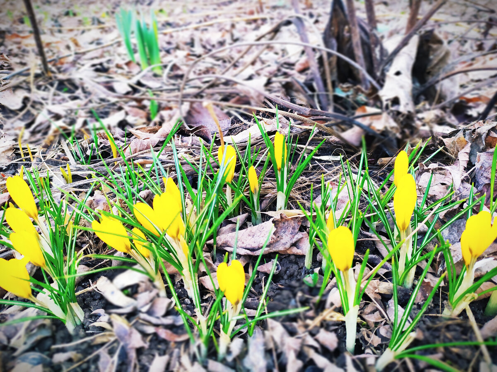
Give me the range from the camera to the surface at (297, 305). (Unit: inches) Tell me briefly.
Answer:
Estimated at 8.7 inches.
Give me the range from the camera to the single yellow bloom @ (404, 201). (Unit: inches) Tell me briefly.
Answer:
Estimated at 10.0 inches.
Give me the range from the camera to the surface at (135, 275). (Unit: inches) Tell me briefly.
Answer:
Estimated at 8.9 inches.
Give me the range from the camera to the clump of crocus @ (404, 213). (Unit: inches) Tell me briefly.
Answer:
Estimated at 10.2 inches.
Give me the range from the camera to the surface at (292, 272). (Unit: inches) Tell me briefly.
Answer:
Estimated at 12.8 inches.
Give me the range from the camera to the surface at (99, 226). (Unit: inches) Tell me briefly.
Answer:
Estimated at 10.5 inches.
